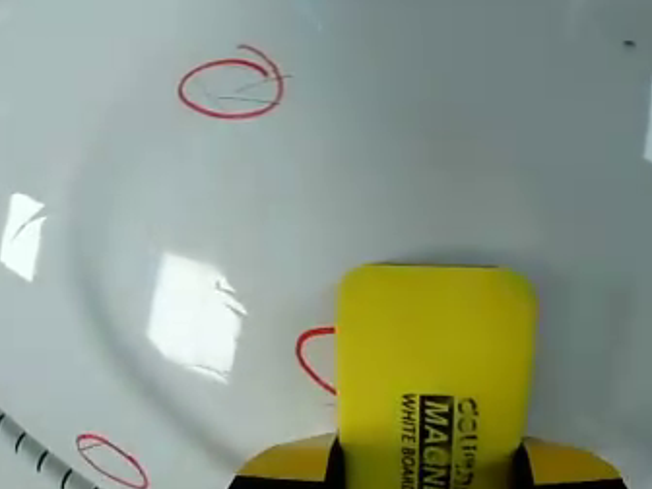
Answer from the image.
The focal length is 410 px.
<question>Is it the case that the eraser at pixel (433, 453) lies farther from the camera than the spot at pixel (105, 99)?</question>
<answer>no</answer>
